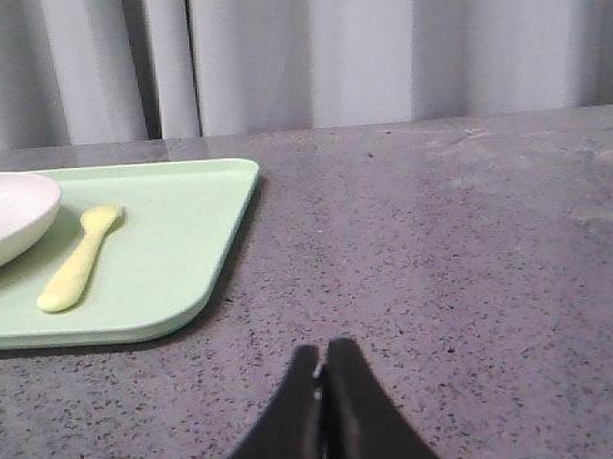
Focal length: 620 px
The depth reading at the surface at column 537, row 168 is 19.0 inches.
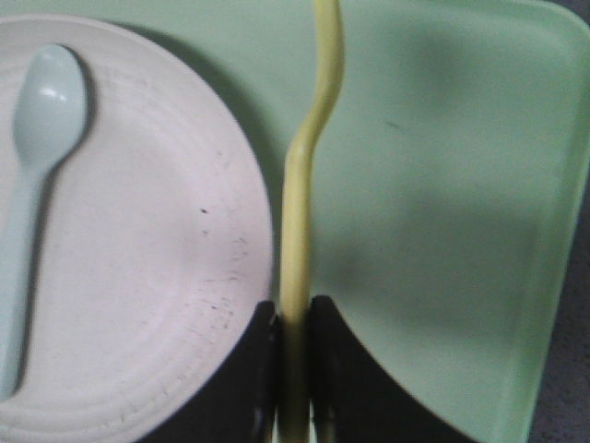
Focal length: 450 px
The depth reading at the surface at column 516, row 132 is 8.1 inches.
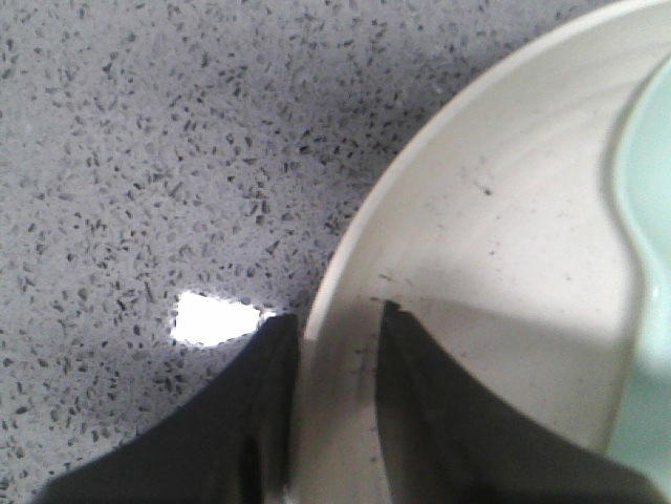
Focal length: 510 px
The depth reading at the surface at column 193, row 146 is 5.4 inches.
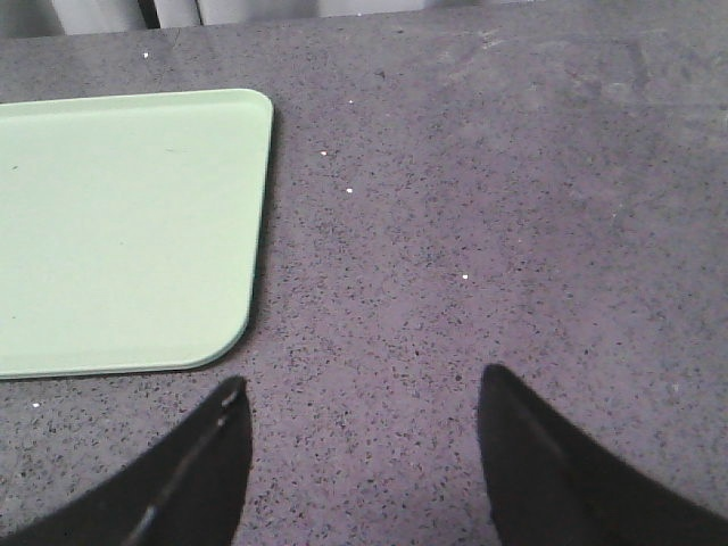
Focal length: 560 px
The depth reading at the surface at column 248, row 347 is 13.0 inches.
